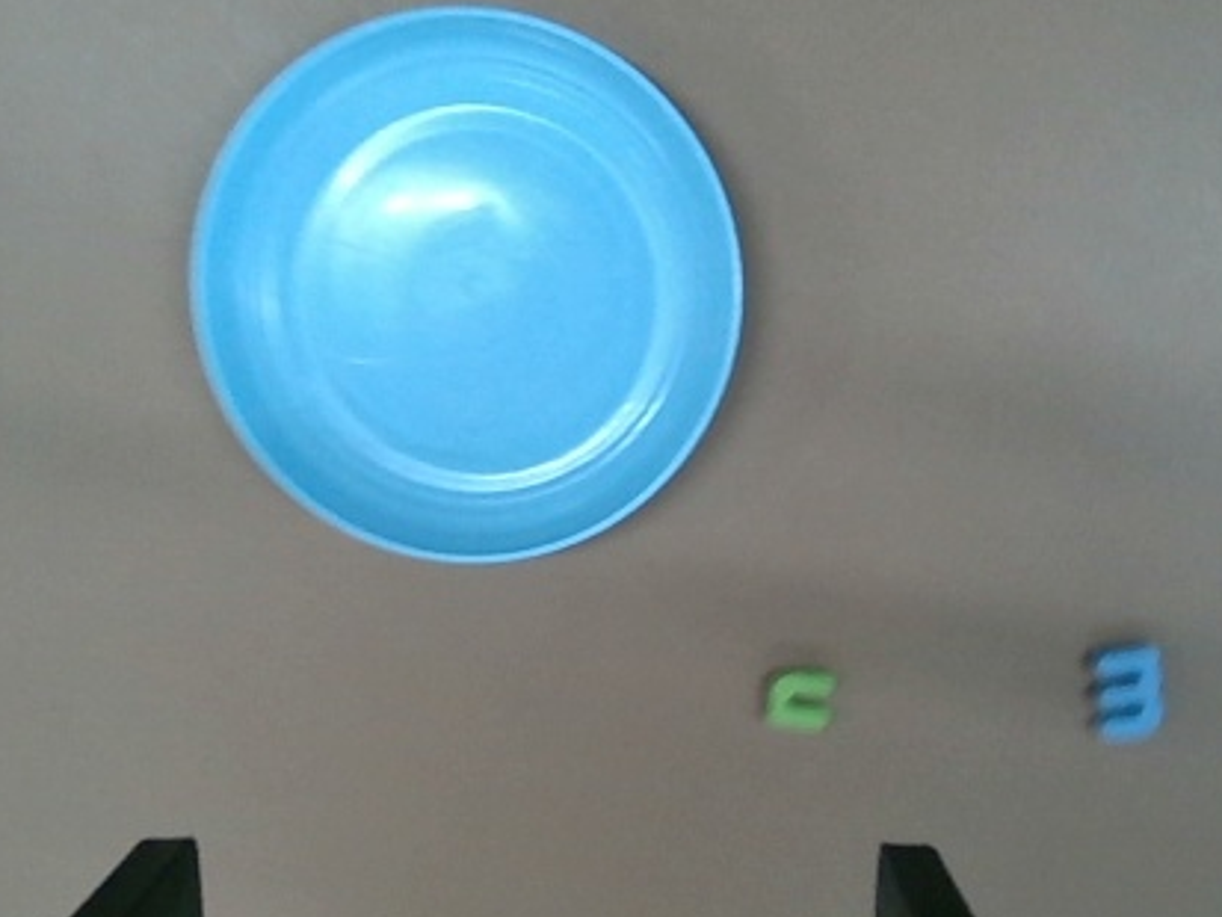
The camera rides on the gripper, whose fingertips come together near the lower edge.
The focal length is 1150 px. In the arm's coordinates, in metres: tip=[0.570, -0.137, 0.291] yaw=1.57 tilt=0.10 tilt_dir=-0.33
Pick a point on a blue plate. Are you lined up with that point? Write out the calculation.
Blue plate: pixel (466, 285)
Where the gripper would land: (604, 512)
Error right in the image ≈ -0.052 m
Error up in the image ≈ 0.084 m
Image right, in the arm's axes = (cos(yaw), sin(yaw)) = (cos(1.57), sin(1.57)) = (0.001, 1.000)
Image up, in the arm's axes = (-sin(yaw), cos(yaw)) = (-1.000, 0.001)
Move = error right · image right + error up · image up = -0.052 · (0.001, 1.000) + 0.084 · (-1.000, 0.001) = (-0.084, -0.052) m
Goal = tip + move = (0.570, -0.137) + (-0.084, -0.052) = (0.486, -0.189) m
Distance to move = √((-0.084)² + (-0.052)²) = 0.099 m
Lined up (within 0.02 m)? 0.099 ≥ 0.02, so no
